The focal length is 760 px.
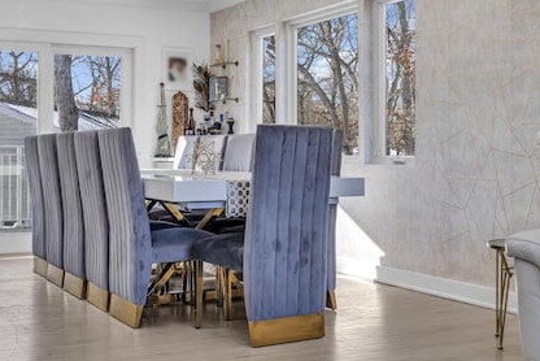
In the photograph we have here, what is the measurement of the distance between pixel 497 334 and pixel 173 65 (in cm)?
492

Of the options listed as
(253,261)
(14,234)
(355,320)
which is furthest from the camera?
(14,234)

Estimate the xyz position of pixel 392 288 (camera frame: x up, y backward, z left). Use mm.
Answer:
(-746, -5312, -841)

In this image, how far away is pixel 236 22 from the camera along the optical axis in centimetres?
751

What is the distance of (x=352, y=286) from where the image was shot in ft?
17.7

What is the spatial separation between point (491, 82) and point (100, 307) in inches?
106

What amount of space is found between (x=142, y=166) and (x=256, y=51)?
168 centimetres

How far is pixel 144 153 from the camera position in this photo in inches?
303

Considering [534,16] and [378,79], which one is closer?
[534,16]

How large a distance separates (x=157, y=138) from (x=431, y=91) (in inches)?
133

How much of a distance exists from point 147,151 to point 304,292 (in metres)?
4.31

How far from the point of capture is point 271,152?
3.45 metres

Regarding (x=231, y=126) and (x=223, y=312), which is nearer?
(x=223, y=312)

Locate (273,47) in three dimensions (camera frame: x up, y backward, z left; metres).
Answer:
(1.25, -7.19, -0.03)

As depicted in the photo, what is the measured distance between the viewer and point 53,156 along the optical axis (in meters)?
5.04

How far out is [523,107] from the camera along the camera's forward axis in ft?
14.7

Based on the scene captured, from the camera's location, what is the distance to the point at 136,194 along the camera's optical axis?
12.7 ft

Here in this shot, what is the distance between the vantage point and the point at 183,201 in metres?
3.90

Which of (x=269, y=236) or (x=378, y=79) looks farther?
(x=378, y=79)

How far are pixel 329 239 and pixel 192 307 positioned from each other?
0.90 metres

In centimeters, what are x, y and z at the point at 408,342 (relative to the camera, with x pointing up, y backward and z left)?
(-78, -374, -67)

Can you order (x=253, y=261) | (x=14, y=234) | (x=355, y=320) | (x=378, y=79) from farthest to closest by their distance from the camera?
(x=14, y=234) > (x=378, y=79) > (x=355, y=320) > (x=253, y=261)

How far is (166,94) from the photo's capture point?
25.6 ft
